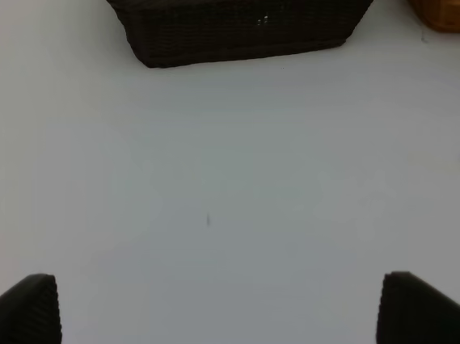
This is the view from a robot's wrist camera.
### To point the jaws dead-on at the dark brown basket at pixel x=242, y=22, how much should they move horizontally and vertically in the tool frame (millimetres)? A rough figure will do. Answer in a sentence.
The end effector points straight at the dark brown basket at pixel x=242, y=22 after shifting 36 millimeters to the right and 20 millimeters up.

### Report the distance the dark brown basket at pixel x=242, y=22 lies ahead of the fingertips along the gripper's heading. I need it in millimetres. A rough figure will do. Answer in a sentence.
To be level with the dark brown basket at pixel x=242, y=22, the gripper must still advance 406 millimeters.

